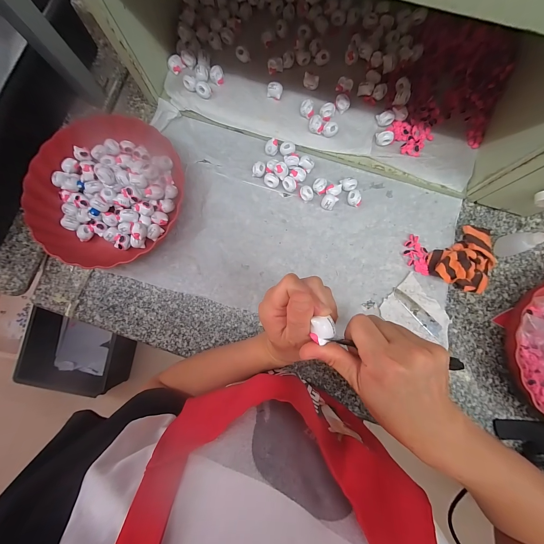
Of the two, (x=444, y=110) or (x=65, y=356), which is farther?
(x=65, y=356)

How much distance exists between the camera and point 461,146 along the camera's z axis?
1.314ft

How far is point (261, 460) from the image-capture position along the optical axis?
17.3 cm

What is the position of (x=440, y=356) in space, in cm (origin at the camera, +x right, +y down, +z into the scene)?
(12.4, 6.2, 17.6)

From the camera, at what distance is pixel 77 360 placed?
1.139 metres

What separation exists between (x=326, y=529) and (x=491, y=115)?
0.587 metres

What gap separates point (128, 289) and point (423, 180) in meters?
0.527

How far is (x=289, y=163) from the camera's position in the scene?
1.332 ft

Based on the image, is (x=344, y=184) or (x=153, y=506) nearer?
(x=153, y=506)

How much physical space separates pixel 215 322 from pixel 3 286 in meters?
0.362

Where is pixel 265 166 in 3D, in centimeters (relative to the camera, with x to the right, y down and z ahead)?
(-1.1, -17.9, 40.8)

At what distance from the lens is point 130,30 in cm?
33.6

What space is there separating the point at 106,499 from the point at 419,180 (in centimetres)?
51.7

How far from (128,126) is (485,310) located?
65.0 centimetres

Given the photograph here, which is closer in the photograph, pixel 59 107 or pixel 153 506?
pixel 153 506

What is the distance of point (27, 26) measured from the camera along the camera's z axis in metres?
0.312

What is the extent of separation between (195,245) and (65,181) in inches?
9.01

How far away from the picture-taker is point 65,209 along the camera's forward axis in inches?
15.81

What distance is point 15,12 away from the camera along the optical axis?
0.970 feet

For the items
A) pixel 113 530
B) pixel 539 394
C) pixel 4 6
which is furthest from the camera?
pixel 539 394

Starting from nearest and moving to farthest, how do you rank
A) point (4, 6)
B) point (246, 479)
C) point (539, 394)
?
point (246, 479)
point (4, 6)
point (539, 394)

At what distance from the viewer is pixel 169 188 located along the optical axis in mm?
396

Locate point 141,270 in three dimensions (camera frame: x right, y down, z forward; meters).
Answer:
(-0.220, -0.002, 0.403)
